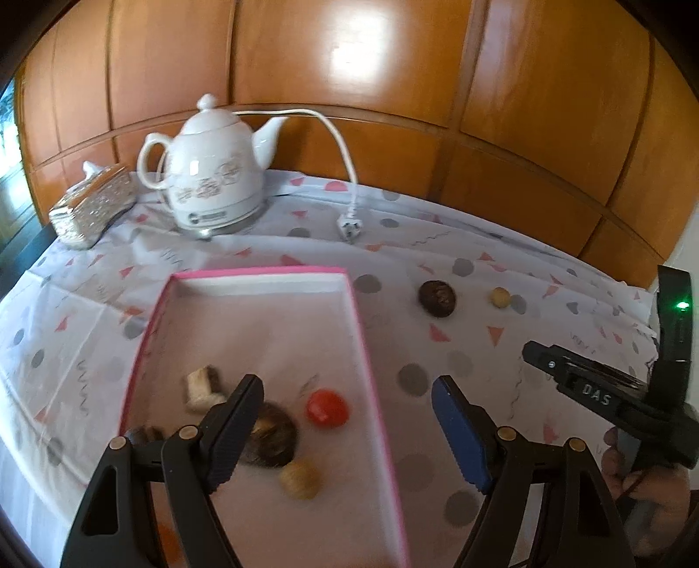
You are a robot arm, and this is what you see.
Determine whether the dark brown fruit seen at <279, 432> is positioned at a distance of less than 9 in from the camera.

yes

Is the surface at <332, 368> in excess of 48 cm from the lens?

no

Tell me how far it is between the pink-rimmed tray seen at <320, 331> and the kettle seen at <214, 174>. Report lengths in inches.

My estimate is 9.2 in.

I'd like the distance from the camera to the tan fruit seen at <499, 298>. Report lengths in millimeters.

The tan fruit seen at <499, 298> sits about 303 mm away.

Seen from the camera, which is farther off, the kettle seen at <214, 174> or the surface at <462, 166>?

The surface at <462, 166>, I'd say.

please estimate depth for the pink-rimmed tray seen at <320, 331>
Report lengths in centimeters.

Around 24.1 cm.

